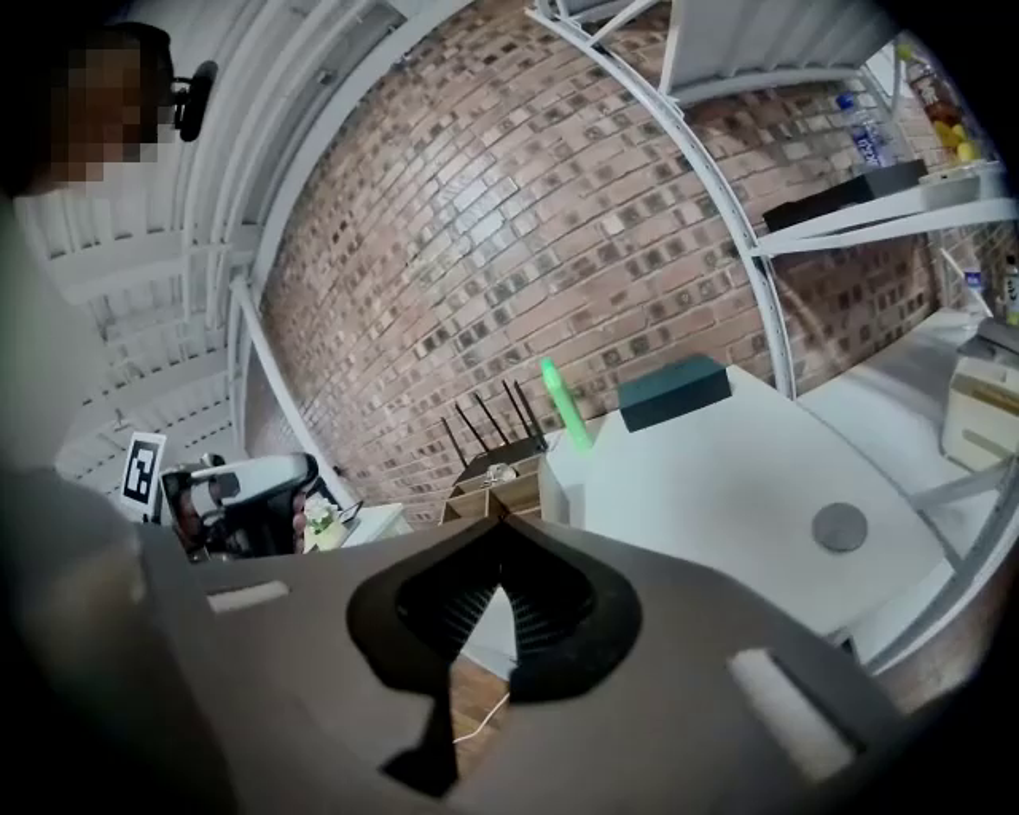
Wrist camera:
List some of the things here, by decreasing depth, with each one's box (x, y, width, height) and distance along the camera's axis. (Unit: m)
green bottle: [541, 358, 51, 94]; 0.541 m
dark green box: [618, 355, 113, 78]; 0.419 m
wooden box: [441, 455, 127, 69]; 0.370 m

